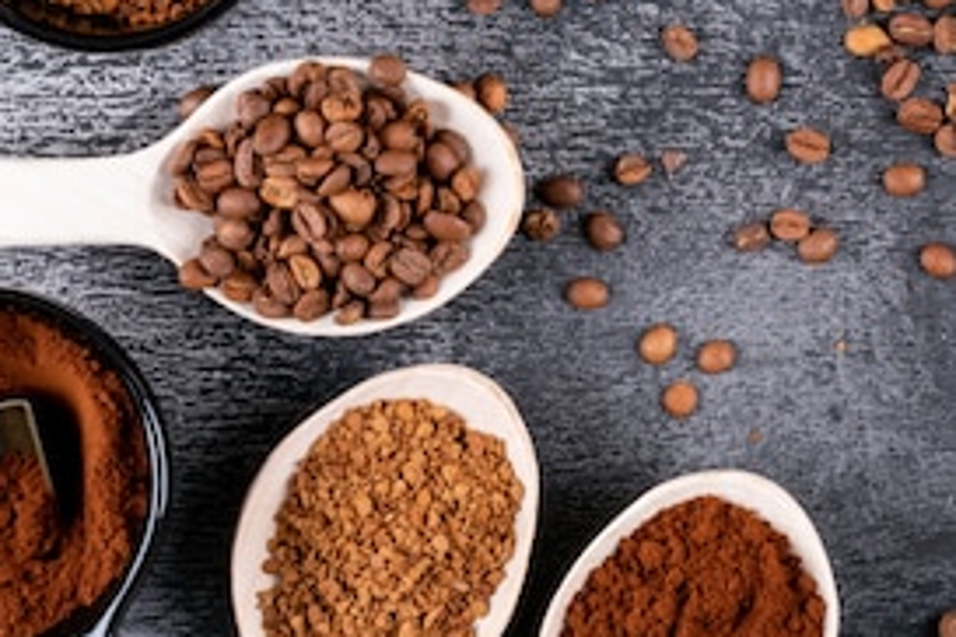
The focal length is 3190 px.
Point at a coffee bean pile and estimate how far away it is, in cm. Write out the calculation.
Location: (330, 197)
Opposite edges: (176, 204), (478, 183)
Size in the image = sqrt((478 - 176)^2 + (204 - 183)^2) = 303 px
True size ≈ 6.7 cm
Depth = focal length * true size / size in the image = 3190 * 6.7 / 303 = 70.5 cm
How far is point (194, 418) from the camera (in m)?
0.74
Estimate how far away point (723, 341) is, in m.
0.75
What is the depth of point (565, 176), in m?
0.75
